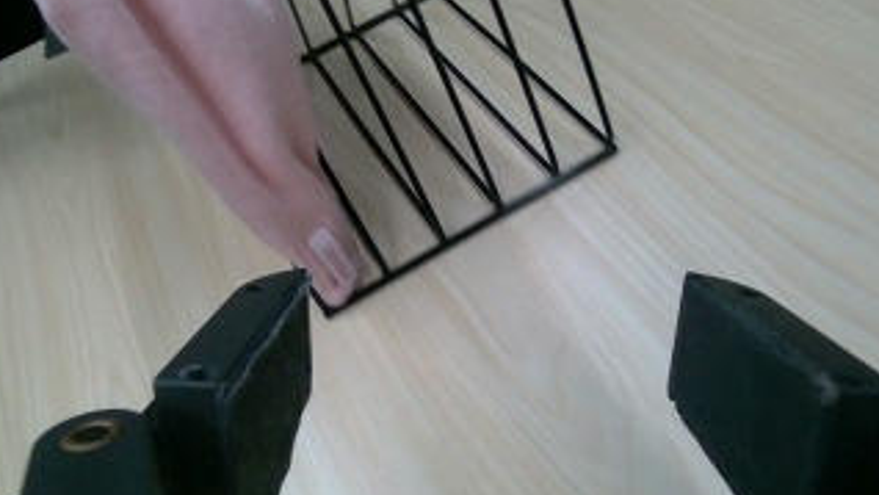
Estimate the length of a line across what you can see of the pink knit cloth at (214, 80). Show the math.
Real size ≈ 5.8 cm
Endpoints: (164, 131), (284, 11)
Size in the image = √((284 − 164)² + (131 − 11)²) = 170 px
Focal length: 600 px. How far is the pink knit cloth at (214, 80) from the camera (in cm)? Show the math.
Depth = focal length × real size ÷ size in the image = 600 × 5.8 ÷ 170 = 20.5 cm
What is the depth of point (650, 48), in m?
0.323
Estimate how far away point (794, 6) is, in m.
0.314
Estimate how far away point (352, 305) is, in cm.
27.8
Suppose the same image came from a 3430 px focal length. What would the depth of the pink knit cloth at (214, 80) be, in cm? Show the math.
Depth = focal length × real size ÷ size in the image = 3430 × 5.8 ÷ 170 = 117.0 cm
